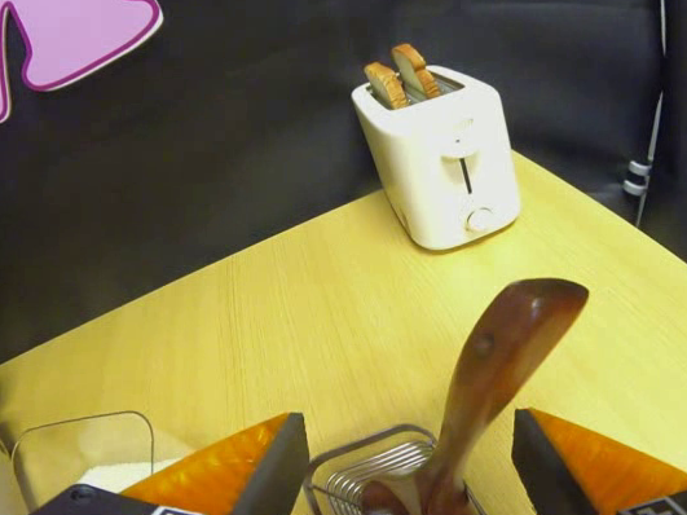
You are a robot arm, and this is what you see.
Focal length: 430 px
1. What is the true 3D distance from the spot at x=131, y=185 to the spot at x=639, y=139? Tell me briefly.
Straight line: 29.0 inches.
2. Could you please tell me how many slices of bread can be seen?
Two
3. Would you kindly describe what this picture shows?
A gripper with orange-tipped fingers is over a light wooden table, near a brown wooden utensil and a wire rack, with a white toaster holding bread further back.
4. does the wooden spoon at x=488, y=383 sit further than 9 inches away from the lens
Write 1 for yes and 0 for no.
0
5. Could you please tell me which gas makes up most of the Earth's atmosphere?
Nitrogen
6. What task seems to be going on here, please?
Handling a wooden utensil at a wire rack
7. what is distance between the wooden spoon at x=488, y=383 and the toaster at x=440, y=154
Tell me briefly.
approx 11.2 inches
